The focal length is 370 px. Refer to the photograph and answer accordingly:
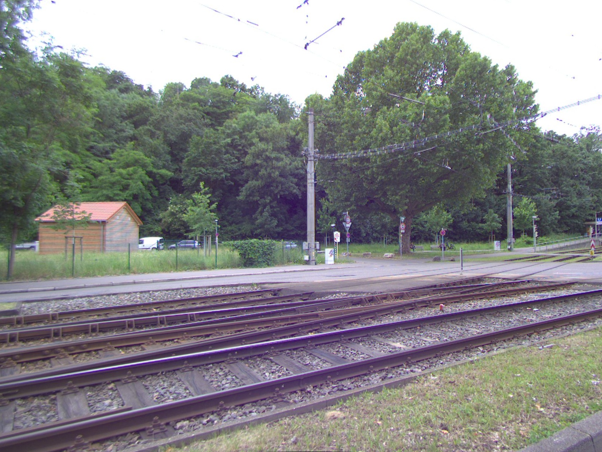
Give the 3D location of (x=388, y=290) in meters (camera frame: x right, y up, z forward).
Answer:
(2.62, -1.86, 11.01)

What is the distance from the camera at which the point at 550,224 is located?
6169 cm

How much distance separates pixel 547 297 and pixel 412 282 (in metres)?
4.03

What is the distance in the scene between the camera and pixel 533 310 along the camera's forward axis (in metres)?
8.30

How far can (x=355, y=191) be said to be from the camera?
1470 inches

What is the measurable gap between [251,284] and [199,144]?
139 ft

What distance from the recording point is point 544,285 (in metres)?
12.8

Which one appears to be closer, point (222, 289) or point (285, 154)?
point (222, 289)

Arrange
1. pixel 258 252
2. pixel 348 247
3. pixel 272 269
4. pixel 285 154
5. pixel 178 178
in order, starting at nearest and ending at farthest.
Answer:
1. pixel 272 269
2. pixel 258 252
3. pixel 348 247
4. pixel 285 154
5. pixel 178 178

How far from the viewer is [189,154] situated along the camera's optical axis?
174 feet

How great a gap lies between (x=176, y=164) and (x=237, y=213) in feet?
44.1

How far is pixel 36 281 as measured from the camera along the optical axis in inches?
630

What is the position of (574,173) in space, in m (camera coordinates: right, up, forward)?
(49.66, 9.13, 65.73)

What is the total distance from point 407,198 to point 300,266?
19323 mm

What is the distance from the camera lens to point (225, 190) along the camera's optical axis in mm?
56556

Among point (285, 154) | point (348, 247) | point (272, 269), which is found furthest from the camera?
point (285, 154)

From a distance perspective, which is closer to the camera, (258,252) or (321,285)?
(321,285)

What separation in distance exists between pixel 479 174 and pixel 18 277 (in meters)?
35.6

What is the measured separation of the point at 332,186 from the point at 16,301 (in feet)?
109

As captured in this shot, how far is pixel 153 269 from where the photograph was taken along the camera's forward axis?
20352 mm

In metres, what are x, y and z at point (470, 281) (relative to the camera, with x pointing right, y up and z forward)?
(6.11, -1.92, 13.18)

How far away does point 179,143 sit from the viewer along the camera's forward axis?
59.5 meters

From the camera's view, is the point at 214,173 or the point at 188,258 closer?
the point at 188,258
